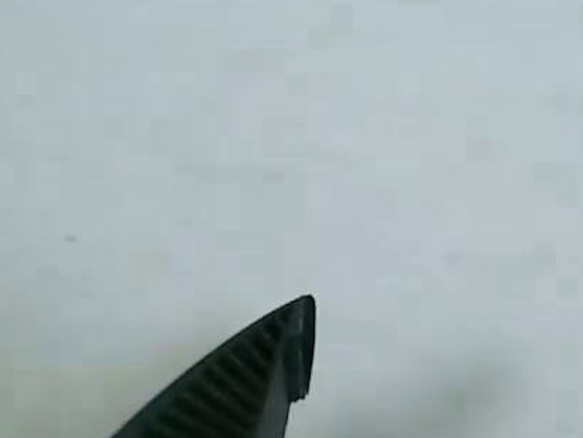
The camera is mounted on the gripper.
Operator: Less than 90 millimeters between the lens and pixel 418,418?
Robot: no
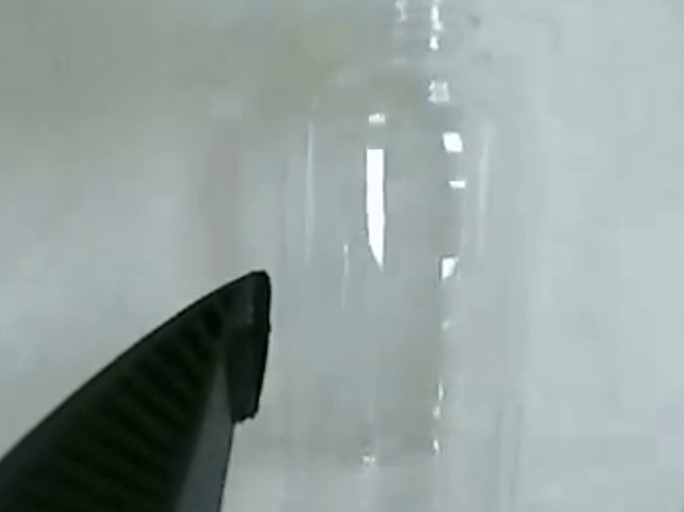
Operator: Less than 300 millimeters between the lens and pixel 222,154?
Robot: yes
